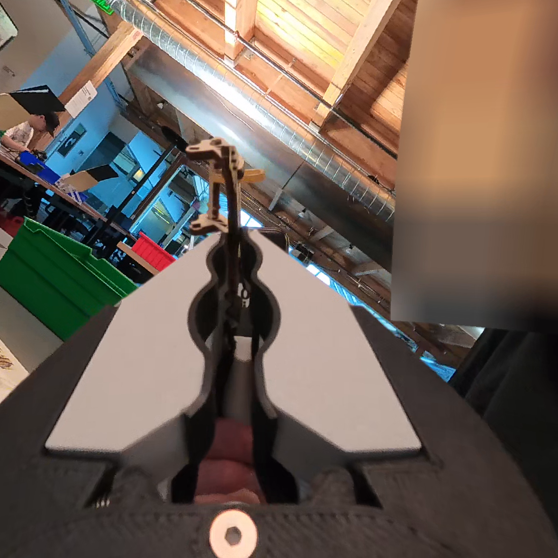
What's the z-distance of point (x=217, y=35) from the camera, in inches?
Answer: The depth is 173.7 in.
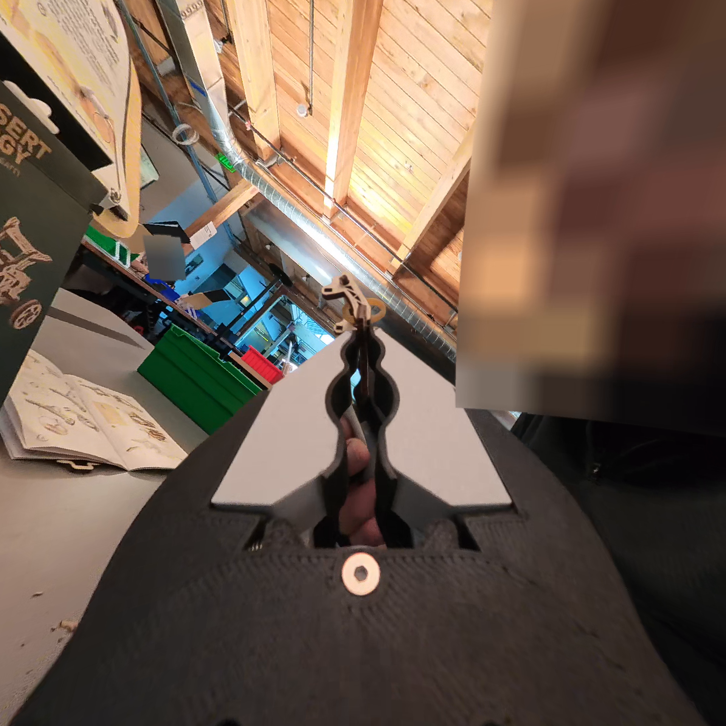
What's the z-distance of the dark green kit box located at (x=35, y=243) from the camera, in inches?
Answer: The depth is 7.3 in.
